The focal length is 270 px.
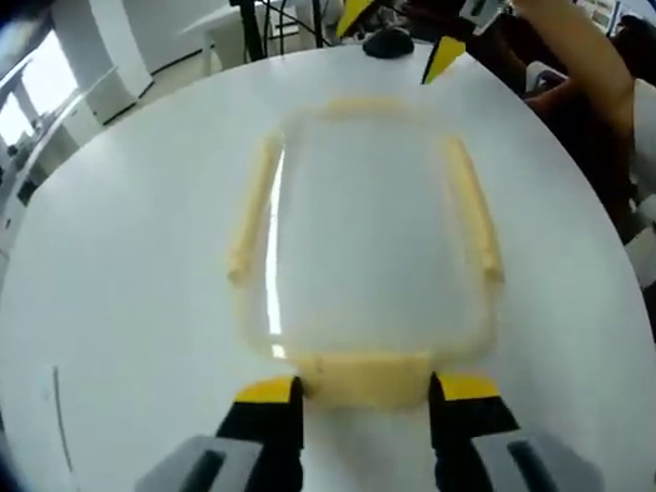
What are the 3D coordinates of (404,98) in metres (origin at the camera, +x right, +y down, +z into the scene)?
(0.072, -0.149, 0.228)

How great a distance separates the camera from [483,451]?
4.7 cm

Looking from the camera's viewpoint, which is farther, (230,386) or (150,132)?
(150,132)

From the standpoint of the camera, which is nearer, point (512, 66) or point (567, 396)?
point (567, 396)

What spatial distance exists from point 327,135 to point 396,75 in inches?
5.64

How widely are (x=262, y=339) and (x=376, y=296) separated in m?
0.065

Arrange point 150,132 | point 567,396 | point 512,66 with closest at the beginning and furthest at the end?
point 567,396
point 150,132
point 512,66

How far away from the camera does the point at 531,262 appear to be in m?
0.129

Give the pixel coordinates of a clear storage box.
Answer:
(368, 232)

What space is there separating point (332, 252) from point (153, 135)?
1.016 feet

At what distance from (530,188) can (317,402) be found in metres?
0.205

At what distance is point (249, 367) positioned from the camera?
12.5 centimetres

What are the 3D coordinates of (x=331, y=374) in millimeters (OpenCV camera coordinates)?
(0, 62, 118)

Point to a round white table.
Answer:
(118, 332)

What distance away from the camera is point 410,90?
0.772 ft

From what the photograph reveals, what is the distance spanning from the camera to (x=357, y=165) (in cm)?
18.3

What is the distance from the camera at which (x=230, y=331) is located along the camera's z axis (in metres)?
0.136

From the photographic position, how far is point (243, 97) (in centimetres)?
27.4

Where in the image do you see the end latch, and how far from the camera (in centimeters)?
[362,379], 11.5 centimeters

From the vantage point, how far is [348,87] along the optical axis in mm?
250
